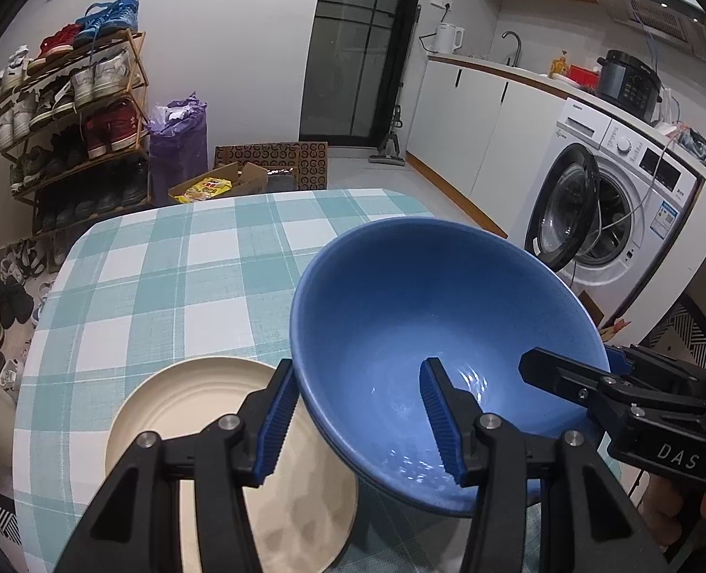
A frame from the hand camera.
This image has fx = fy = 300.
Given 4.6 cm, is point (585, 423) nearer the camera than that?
nope
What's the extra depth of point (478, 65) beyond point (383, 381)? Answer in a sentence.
Point (478, 65) is more remote from the camera than point (383, 381) by 102.1 cm.
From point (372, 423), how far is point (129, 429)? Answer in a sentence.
The Euclidean distance from point (372, 423) to point (129, 429) measures 20.3 cm.
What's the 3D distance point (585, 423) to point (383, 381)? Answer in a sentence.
The 3D distance between point (585, 423) and point (383, 381) comes to 12.1 cm.
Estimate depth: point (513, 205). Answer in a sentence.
Point (513, 205) lies at roughly 125.4 cm from the camera.
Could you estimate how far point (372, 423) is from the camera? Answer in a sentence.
The photo places point (372, 423) at a depth of 14.7 cm.
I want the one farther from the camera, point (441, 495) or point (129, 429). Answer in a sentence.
Between point (441, 495) and point (129, 429), the one lying at greater depth is point (129, 429).
